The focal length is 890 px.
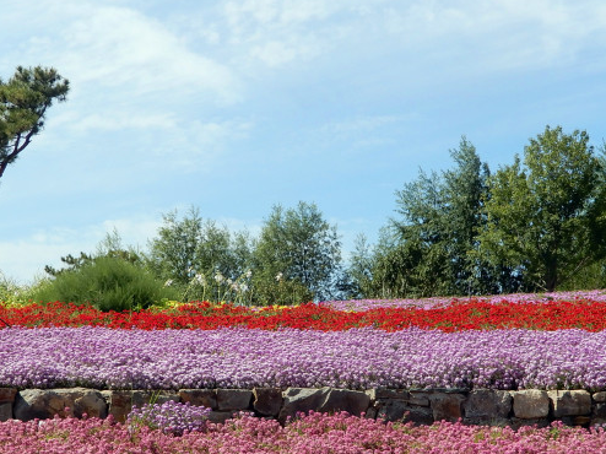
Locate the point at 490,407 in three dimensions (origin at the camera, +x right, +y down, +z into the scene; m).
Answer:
(1.61, 1.56, 7.53)

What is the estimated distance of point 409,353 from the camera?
8.48m

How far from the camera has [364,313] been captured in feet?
44.6

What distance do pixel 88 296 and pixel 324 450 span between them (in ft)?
32.4

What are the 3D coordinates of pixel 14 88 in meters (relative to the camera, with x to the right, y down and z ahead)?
(-12.74, -6.03, 39.93)

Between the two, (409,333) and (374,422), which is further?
(409,333)

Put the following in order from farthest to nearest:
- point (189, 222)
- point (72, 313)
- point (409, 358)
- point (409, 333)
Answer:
point (189, 222) > point (72, 313) > point (409, 333) > point (409, 358)

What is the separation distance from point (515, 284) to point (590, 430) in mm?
34411

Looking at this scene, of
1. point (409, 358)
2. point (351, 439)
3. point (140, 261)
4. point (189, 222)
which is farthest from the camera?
point (189, 222)

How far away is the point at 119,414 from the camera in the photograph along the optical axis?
7.58m

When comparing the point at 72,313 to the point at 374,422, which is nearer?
the point at 374,422

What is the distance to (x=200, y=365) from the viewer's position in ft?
26.4

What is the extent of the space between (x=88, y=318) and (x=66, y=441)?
5793 millimetres

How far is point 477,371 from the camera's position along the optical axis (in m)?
7.76

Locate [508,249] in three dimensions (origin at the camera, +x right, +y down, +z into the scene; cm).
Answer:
(805, 91, 3474)

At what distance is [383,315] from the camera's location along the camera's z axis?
516 inches

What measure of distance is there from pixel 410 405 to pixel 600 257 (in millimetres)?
31339

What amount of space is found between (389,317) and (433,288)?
2201cm

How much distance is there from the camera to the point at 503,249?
34.9 meters

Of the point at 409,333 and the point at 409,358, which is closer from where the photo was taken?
the point at 409,358

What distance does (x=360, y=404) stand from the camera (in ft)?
24.8

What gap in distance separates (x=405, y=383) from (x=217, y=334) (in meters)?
3.37

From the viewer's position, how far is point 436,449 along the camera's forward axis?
21.8 ft
